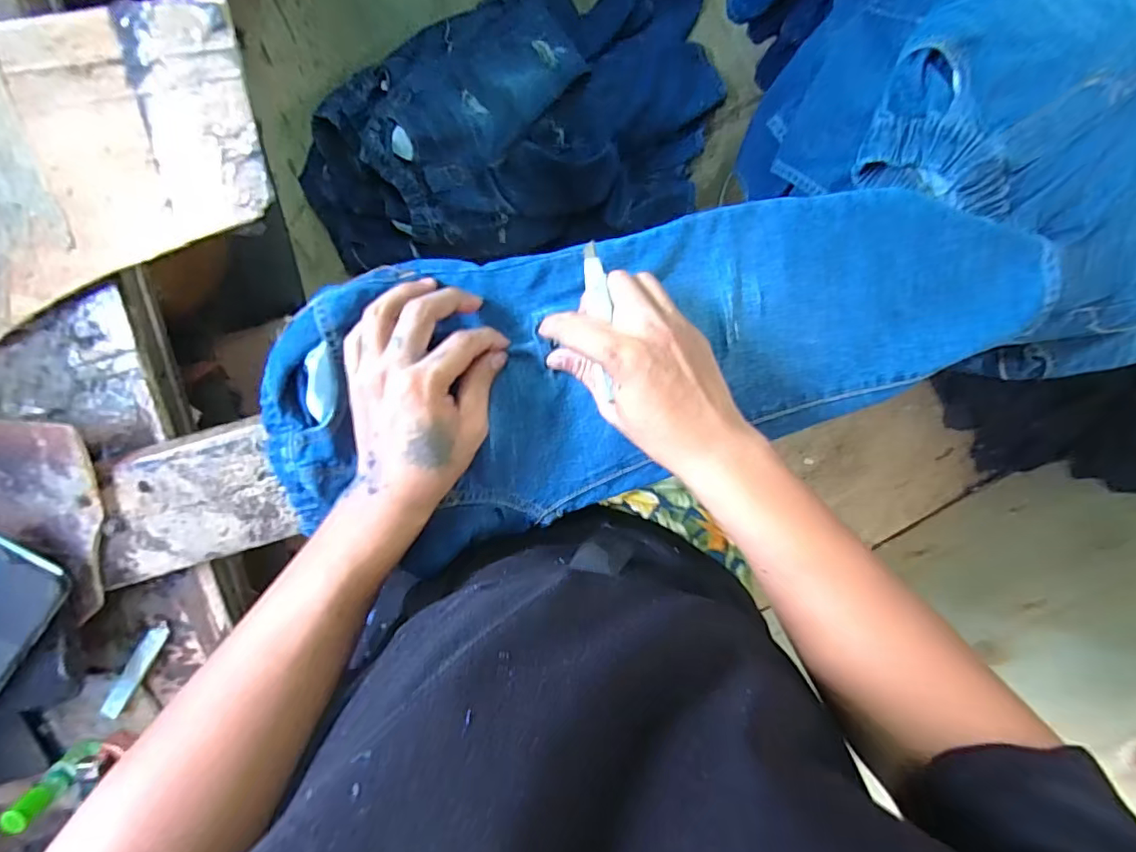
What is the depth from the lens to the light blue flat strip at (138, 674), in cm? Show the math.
Edges: (166, 621), (105, 718)
Real size across the view ≈ 9.5 cm
Size in the image = √((166 − 105)² + (718 − 621)²) = 115 px
Focal length ≈ 540 px
Depth = focal length × real size / size in the image = 540 × 9.5 / 115 = 44.6 cm
